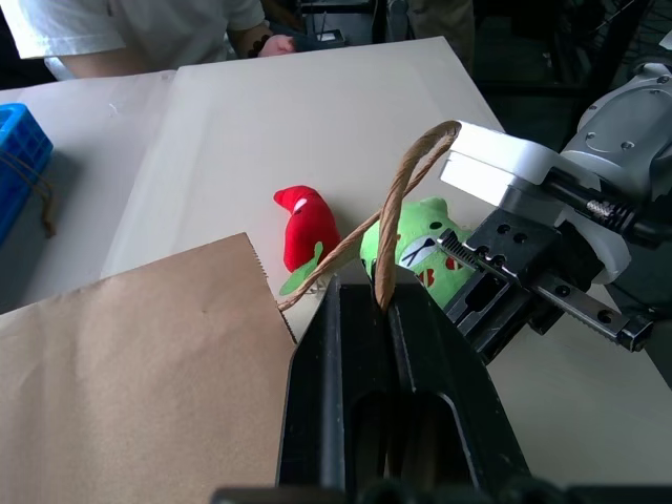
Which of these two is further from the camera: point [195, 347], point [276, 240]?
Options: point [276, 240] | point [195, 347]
point [276, 240]
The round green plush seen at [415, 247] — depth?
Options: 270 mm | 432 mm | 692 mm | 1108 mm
270 mm
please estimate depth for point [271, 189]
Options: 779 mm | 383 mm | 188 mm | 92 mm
383 mm
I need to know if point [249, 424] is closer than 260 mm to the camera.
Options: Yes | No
Yes
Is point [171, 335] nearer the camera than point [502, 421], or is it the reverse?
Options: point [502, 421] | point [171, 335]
point [502, 421]
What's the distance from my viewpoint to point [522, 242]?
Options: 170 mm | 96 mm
170 mm
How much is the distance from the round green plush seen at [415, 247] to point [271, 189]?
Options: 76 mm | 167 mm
167 mm
